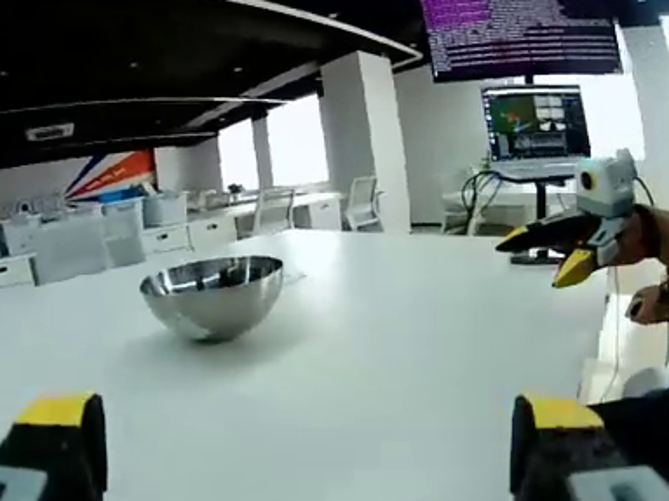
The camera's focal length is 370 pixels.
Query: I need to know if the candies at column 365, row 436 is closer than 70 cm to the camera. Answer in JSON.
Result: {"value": null}
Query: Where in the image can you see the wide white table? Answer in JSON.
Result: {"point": [316, 446]}
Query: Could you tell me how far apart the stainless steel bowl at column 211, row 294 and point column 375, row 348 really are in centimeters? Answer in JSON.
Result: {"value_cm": 19.8}
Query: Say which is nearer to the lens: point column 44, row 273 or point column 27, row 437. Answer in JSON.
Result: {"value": "point column 27, row 437"}
